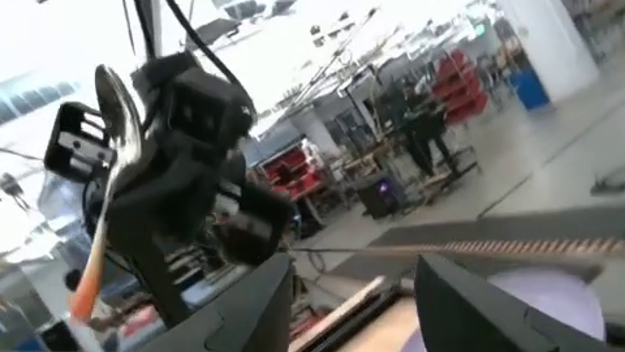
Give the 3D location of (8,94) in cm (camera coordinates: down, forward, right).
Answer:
(-71.7, 370.7, -268.6)

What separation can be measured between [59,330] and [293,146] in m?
3.830

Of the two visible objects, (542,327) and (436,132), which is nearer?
(542,327)

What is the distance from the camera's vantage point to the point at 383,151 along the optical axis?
209.01 inches

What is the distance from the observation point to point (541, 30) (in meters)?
4.961

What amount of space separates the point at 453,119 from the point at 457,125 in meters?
0.098

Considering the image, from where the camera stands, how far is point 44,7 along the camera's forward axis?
3355 millimetres

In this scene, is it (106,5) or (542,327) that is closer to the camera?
(542,327)

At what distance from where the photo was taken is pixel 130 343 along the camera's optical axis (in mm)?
1041

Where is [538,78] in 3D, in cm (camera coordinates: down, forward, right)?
(-120.1, 524.4, 280.7)

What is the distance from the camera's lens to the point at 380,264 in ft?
13.352

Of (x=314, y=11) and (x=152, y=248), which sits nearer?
(x=152, y=248)

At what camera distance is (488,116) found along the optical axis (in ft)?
17.768

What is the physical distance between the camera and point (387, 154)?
17.433 feet

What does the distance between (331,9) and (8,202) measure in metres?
4.023

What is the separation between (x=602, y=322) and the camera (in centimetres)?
37.7

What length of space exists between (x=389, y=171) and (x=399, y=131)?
51.6 centimetres
